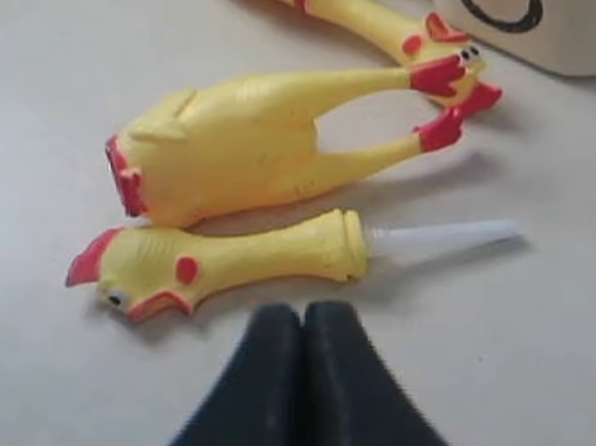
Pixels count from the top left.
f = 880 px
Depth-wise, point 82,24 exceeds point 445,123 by 11.5 cm.
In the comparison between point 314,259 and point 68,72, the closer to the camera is point 314,259.
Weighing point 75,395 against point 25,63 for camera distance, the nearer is point 75,395.
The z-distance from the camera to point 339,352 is 10.2 cm.
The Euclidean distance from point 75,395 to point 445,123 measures 26.9 cm.
